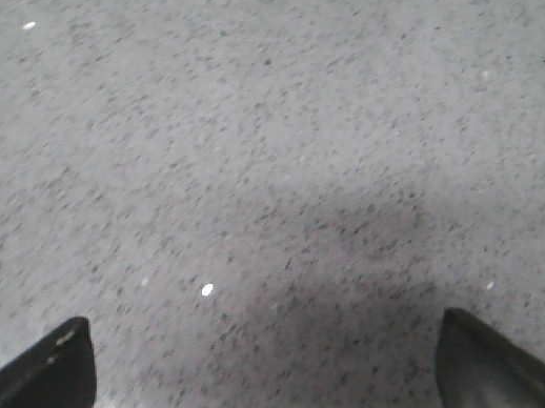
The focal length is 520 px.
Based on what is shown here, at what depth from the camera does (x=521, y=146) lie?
0.873ft

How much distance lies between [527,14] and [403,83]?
8.4 cm

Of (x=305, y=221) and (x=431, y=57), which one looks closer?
(x=305, y=221)

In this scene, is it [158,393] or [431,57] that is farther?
[431,57]

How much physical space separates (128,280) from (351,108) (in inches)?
5.37

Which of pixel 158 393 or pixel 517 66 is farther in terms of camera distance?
pixel 517 66

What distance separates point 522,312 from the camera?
0.801 feet

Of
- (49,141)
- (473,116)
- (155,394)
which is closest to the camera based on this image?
(155,394)

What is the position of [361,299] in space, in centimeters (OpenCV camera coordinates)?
(4.1, 4.4, 23.8)

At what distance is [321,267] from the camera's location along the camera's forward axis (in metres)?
0.240

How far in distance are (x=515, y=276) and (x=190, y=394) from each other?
15.9 centimetres

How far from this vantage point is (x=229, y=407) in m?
0.221

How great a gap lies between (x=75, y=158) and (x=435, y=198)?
0.173m

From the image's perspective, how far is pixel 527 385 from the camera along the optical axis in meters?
0.082

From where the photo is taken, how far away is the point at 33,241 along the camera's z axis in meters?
0.231

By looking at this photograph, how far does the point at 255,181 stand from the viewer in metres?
0.248

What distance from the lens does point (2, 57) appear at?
25.2 centimetres

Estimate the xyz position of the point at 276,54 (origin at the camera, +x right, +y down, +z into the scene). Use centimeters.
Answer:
(0.2, -7.7, 26.7)

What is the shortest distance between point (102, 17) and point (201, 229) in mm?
120

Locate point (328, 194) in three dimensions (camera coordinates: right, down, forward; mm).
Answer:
(27, -5, 250)

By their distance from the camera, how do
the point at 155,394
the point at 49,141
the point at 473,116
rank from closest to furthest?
the point at 155,394 → the point at 49,141 → the point at 473,116

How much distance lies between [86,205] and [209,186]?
0.057 meters

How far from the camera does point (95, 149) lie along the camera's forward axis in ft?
0.801
